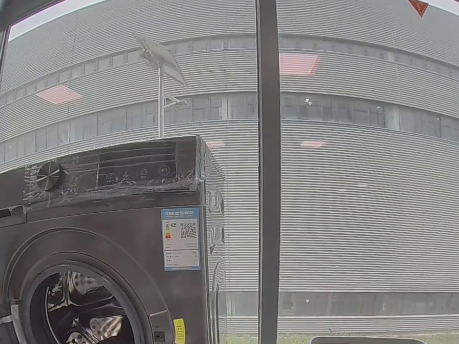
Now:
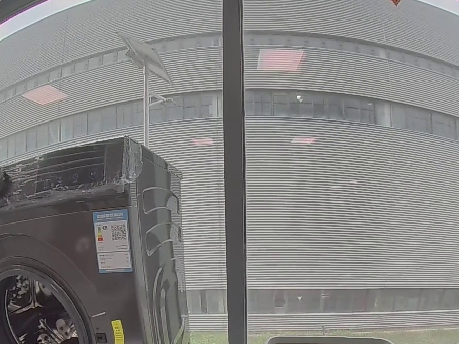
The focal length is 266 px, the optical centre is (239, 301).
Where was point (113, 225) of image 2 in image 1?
[183, 223]
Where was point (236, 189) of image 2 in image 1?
[271, 191]
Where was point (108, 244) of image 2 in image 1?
[176, 242]
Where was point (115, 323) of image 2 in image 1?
[177, 321]
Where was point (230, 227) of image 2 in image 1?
[263, 229]
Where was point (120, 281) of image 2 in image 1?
[186, 280]
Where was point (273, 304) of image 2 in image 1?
[304, 305]
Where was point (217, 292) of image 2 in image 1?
[249, 293]
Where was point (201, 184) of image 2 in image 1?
[237, 186]
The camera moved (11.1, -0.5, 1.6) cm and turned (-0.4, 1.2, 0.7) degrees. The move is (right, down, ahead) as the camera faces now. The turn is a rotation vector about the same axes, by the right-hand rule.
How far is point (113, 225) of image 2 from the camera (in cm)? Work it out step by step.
Same point in image 1: (183, 223)
Lens distortion: too large to triangulate
Depth by eye ≈ 43.3 cm
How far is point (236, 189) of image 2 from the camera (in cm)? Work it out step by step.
Same point in image 1: (271, 191)
Lens distortion: too large to triangulate
Depth by eye ≈ 89.3 cm
